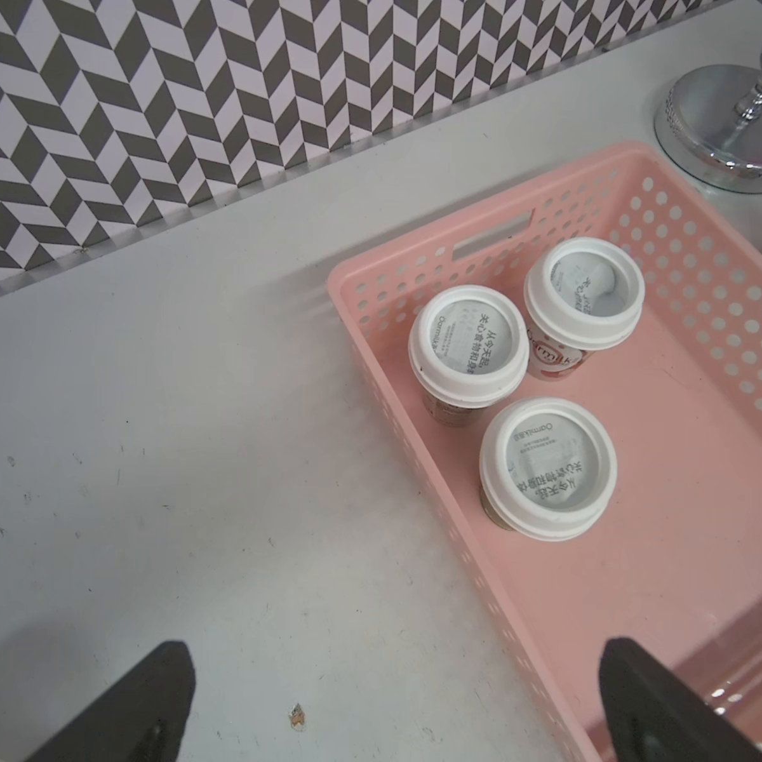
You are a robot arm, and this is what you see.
1. Verify: width of the lid seen at <548, 461> > 20cm?
nope
2. I'm wondering how far the yogurt cup seen at <586, 281> is from the lid seen at <548, 461>. [cm]
That's roughly 12.6cm.
3. hey which is further back, the yogurt cup seen at <586, 281> or the lid seen at <548, 461>
the yogurt cup
